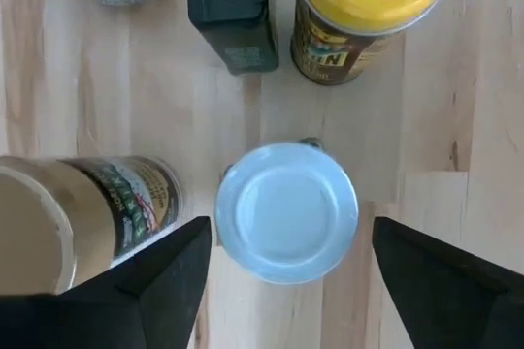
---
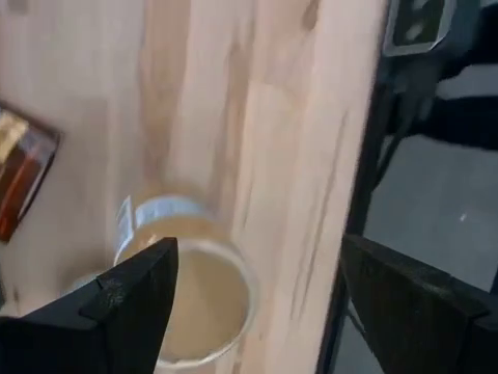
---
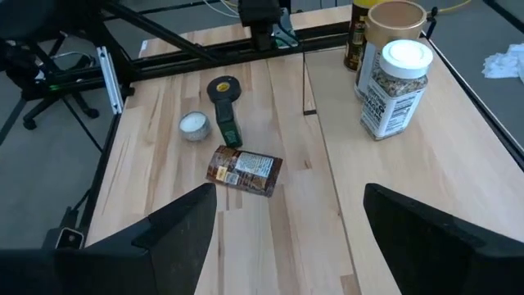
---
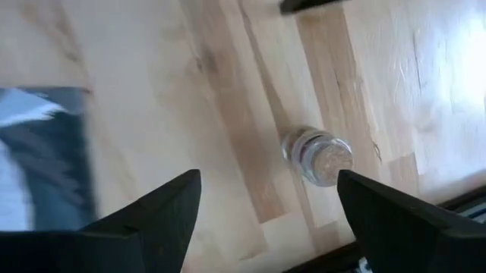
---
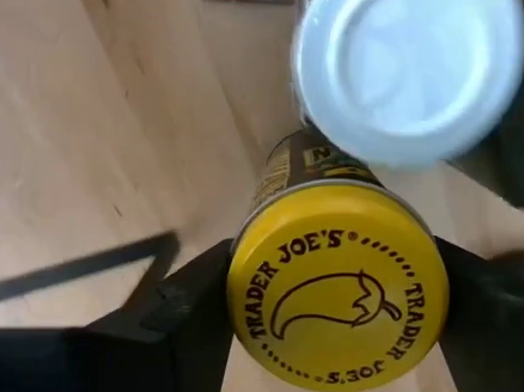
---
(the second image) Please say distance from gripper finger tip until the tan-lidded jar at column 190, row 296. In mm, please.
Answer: 40 millimetres
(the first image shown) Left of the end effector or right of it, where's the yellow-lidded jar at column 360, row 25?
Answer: right
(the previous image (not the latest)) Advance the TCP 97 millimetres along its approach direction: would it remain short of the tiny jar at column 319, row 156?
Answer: no
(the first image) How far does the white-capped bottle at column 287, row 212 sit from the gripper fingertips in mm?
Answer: 17 millimetres
